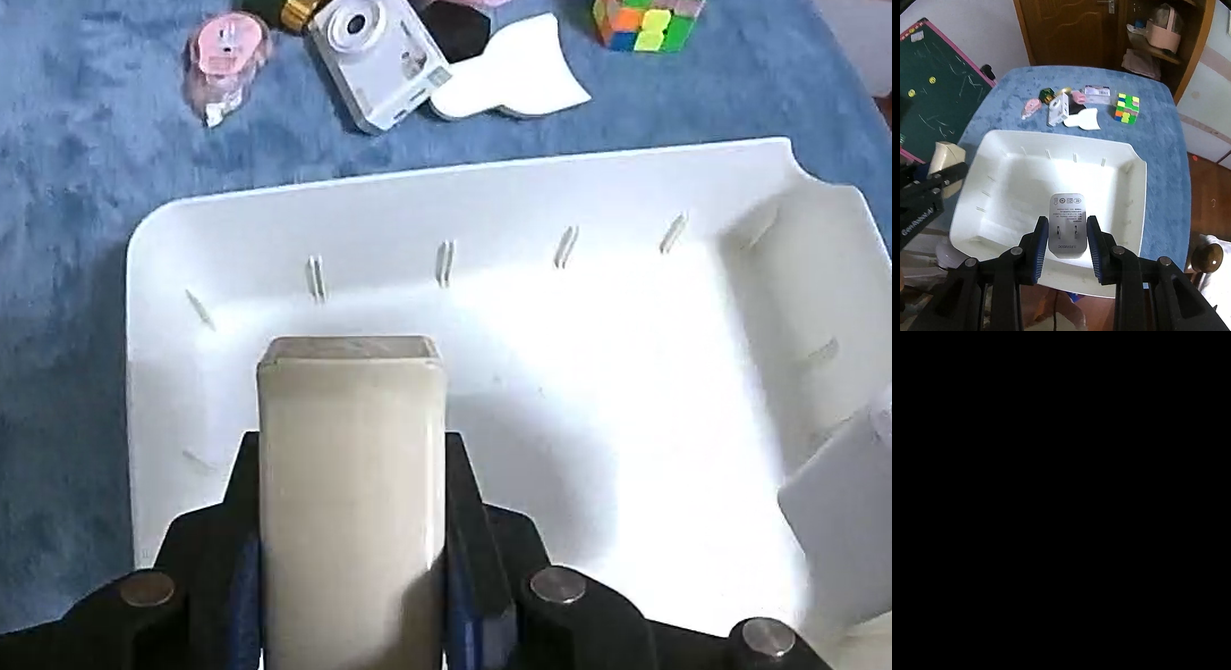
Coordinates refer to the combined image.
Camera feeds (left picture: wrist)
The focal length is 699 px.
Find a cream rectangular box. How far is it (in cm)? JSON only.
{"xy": [352, 518], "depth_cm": 9.3}
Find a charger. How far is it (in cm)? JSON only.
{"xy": [879, 460], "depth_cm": 12.3}
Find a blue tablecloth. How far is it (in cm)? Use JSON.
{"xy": [29, 222], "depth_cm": 34.5}
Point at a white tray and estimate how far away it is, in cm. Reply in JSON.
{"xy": [834, 246], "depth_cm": 26.4}
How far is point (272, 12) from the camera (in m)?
0.38
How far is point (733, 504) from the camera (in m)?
0.27
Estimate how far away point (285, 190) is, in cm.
24.8
